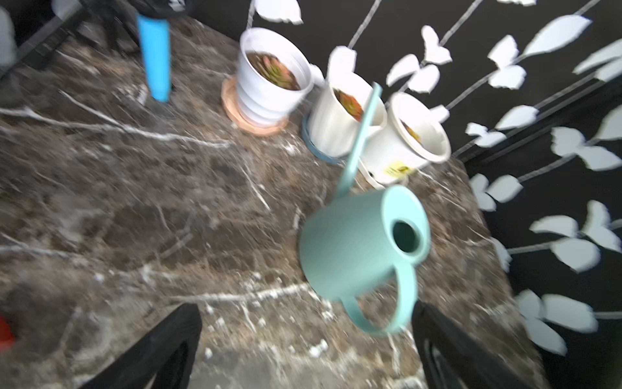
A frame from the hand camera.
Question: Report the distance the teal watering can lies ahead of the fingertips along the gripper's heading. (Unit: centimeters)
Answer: 13.9cm

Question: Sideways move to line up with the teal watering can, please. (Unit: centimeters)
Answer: 7.0cm right

